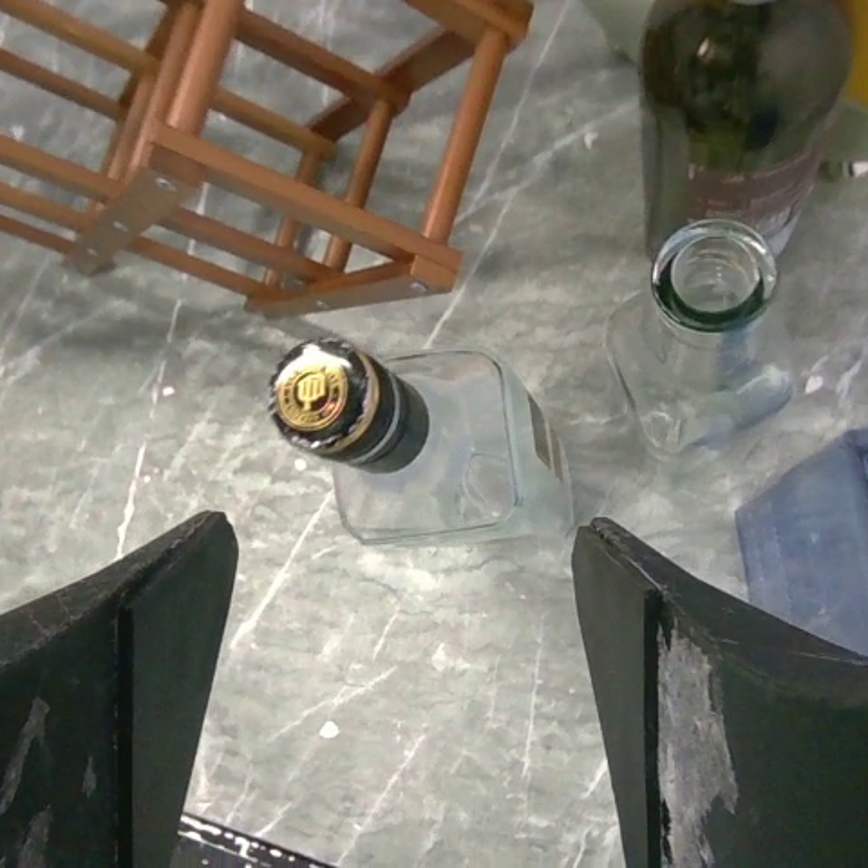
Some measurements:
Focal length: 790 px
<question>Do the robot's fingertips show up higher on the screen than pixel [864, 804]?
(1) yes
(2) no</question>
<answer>1</answer>
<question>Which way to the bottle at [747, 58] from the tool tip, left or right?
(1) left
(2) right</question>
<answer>2</answer>
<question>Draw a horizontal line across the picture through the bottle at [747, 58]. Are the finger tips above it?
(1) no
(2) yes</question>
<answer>1</answer>
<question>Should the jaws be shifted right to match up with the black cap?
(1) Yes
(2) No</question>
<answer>2</answer>
